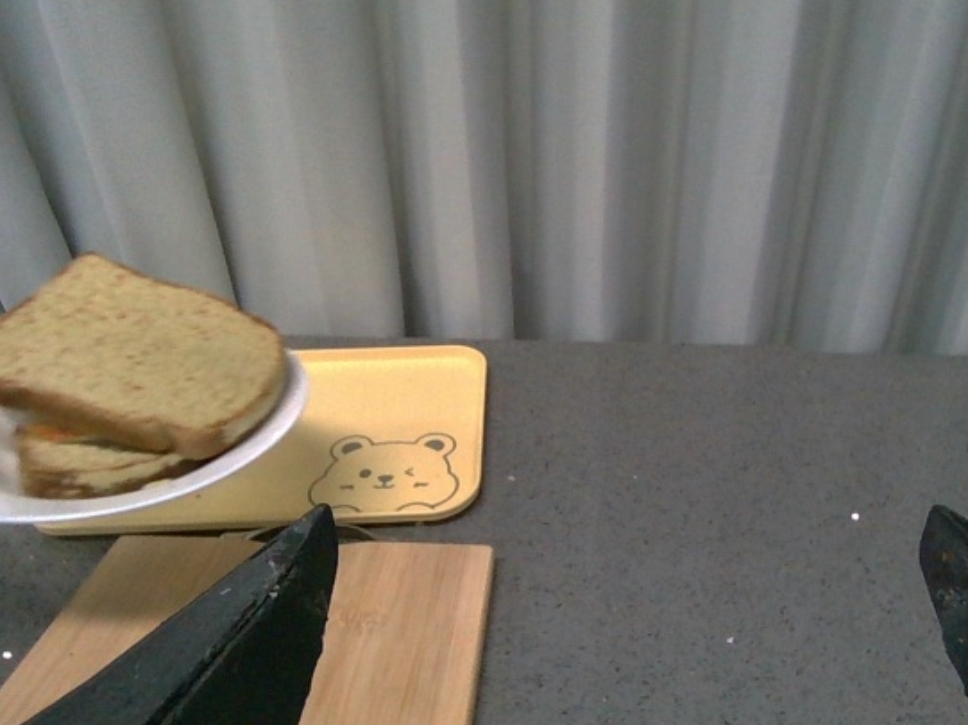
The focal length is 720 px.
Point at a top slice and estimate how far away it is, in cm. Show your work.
Location: (127, 357)
Edges: (5, 315), (271, 408)
Size in pixels = sqrt((271 - 5)^2 + (408 - 315)^2) = 282 px
Actual size: about 14.5 cm
Distance from the camera = focal length * actual size / size in pixels = 720 * 14.5 / 282 = 37.0 cm
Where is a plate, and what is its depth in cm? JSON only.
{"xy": [4, 503], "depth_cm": 32.6}
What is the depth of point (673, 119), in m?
0.645
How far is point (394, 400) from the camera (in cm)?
61.0
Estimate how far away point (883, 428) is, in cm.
58.1
